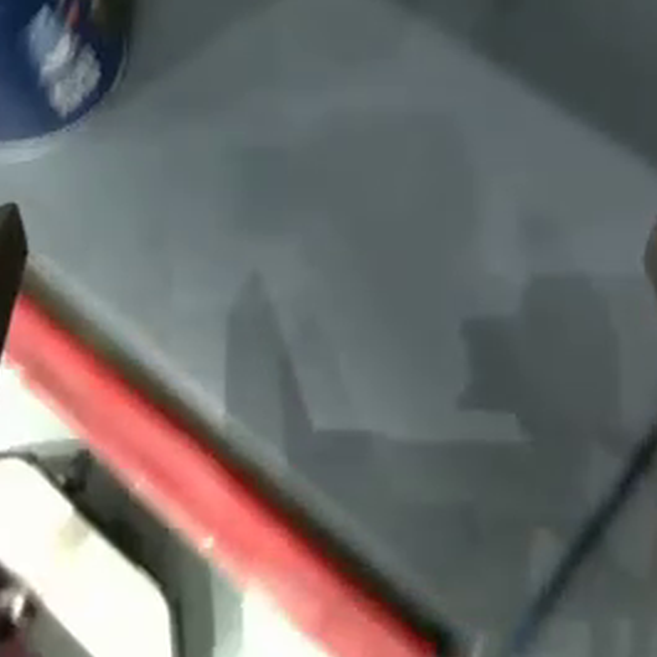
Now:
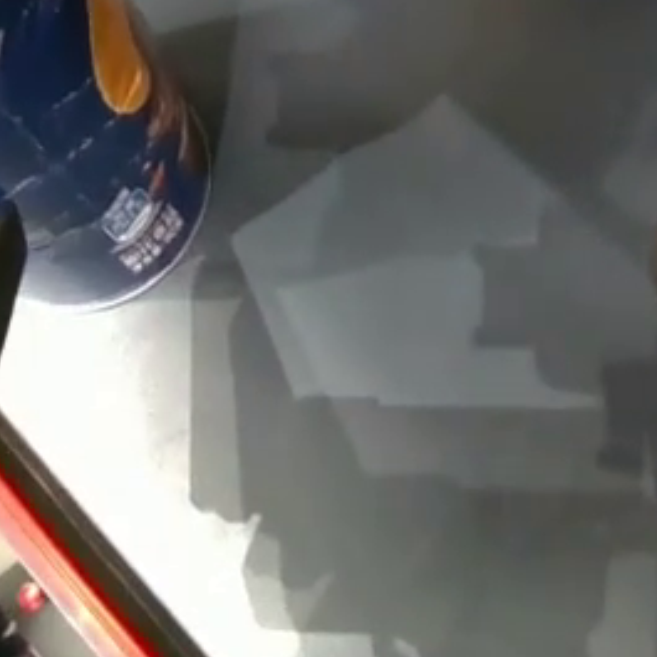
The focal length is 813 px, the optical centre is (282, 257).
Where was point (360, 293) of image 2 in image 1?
[255, 127]
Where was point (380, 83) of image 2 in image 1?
out of view
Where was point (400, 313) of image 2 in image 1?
[288, 139]
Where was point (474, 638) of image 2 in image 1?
[364, 377]
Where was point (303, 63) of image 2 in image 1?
out of view
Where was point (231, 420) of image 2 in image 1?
[154, 231]
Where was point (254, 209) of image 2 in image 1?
[163, 71]
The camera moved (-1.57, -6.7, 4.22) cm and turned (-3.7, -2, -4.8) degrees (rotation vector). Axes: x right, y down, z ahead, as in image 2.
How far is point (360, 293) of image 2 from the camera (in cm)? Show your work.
Same point in image 1: (255, 127)
Lens distortion: small
With the camera's turn undone = (255, 127) rotated by (3.7, 2, 4.8) degrees = (297, 72)
Disparity in y = 72 - 293 = -221 px
Pixels from centre = 72 - 257 = -185 px
Depth = (focal length * move down - pixels from centre * move ahead) / disparity = (813 * (-6.7) - (-185) * 4.22) / (-221) = (-5447.1 - (-780.7)) / (-221) = -4666.4 / (-221) = 21.1 cm
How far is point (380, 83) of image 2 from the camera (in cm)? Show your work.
Same point in image 1: out of view, so can't triangulate
Estimated depth ≈ 22.8 cm
